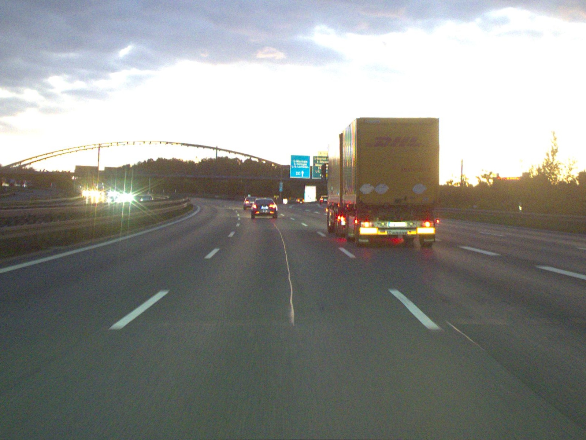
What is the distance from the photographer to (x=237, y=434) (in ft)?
26.6

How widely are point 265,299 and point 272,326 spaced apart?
3.90 m

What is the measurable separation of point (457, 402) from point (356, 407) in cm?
80

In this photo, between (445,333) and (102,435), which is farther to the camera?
(445,333)

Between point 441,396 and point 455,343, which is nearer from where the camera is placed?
point 441,396

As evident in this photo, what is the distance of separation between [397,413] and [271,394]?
1.36m

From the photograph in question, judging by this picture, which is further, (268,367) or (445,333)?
(445,333)

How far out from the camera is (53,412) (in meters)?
8.99

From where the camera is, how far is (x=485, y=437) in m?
7.99

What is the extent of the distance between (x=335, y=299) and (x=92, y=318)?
4.13 metres

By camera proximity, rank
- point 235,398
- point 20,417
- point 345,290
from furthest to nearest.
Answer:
point 345,290, point 235,398, point 20,417

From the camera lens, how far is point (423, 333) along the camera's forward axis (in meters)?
14.1

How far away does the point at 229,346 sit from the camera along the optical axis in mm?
13032

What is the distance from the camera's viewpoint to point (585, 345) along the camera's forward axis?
13.0 meters

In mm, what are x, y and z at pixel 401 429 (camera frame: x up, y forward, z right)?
(-1369, 8250, 711)

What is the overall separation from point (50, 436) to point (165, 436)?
2.42 ft

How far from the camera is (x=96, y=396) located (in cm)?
969

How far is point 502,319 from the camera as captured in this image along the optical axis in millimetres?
15549

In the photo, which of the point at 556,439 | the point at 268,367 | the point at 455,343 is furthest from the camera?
the point at 455,343

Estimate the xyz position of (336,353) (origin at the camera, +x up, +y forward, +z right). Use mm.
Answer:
(-1298, 12306, 422)

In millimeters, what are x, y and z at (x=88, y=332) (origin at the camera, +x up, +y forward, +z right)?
(-1275, 14400, -2348)

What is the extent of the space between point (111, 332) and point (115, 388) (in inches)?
164

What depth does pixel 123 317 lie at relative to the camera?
52.6ft
